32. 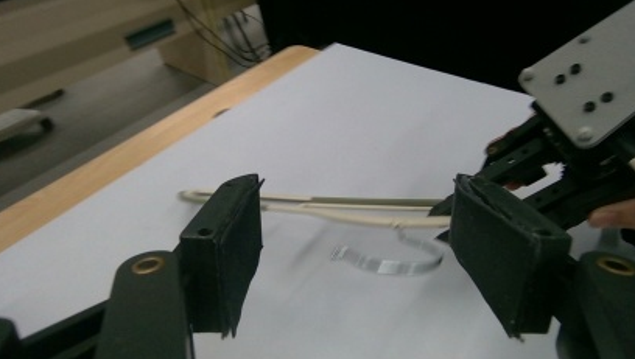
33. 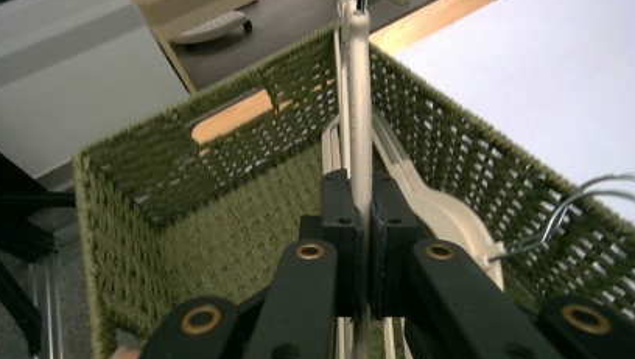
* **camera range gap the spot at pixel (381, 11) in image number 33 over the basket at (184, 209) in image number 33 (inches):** 53
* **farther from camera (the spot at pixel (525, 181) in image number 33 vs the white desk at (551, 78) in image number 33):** white desk at (551, 78) in image number 33
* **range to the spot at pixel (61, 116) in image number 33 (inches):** 46
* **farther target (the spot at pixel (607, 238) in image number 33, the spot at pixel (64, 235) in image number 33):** spot at pixel (64, 235) in image number 33
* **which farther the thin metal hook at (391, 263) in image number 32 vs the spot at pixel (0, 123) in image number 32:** spot at pixel (0, 123) in image number 32
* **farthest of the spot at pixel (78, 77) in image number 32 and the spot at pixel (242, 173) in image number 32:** spot at pixel (78, 77) in image number 32
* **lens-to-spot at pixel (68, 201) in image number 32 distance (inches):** 16
